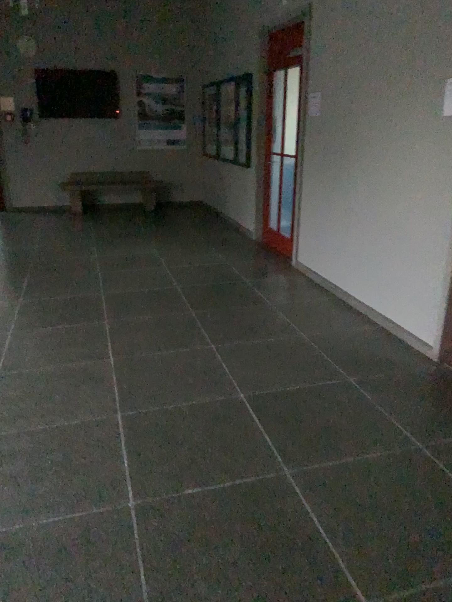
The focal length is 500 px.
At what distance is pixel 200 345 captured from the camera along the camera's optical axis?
136 inches

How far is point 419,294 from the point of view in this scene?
3.39 metres

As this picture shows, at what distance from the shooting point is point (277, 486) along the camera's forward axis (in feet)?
7.00

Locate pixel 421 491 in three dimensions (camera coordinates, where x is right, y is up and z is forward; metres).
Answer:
(0.82, -0.83, 2.10)

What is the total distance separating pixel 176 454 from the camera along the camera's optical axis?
2344mm

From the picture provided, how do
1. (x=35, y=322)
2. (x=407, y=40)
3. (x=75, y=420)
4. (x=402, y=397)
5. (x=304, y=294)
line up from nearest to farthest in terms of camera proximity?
(x=75, y=420)
(x=402, y=397)
(x=407, y=40)
(x=35, y=322)
(x=304, y=294)

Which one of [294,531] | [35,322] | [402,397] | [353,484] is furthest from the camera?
[35,322]

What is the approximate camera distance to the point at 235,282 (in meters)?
4.73

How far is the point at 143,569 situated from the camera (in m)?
1.74

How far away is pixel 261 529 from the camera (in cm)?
191

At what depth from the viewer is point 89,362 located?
322 centimetres

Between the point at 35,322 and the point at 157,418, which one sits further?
the point at 35,322

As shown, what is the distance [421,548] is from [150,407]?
4.83ft

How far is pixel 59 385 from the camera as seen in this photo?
9.65 feet

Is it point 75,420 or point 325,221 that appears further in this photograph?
point 325,221

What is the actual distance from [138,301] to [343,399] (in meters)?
2.11

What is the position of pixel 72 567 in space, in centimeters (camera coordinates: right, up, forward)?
(-53, -95, 175)

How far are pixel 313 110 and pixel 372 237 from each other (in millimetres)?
1604

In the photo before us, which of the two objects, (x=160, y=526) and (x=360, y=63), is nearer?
(x=160, y=526)

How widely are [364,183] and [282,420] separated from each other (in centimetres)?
218

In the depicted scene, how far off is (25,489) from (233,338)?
5.80 ft

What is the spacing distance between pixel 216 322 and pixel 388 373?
1.35m

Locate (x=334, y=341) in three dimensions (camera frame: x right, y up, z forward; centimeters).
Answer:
(76, -33, 350)
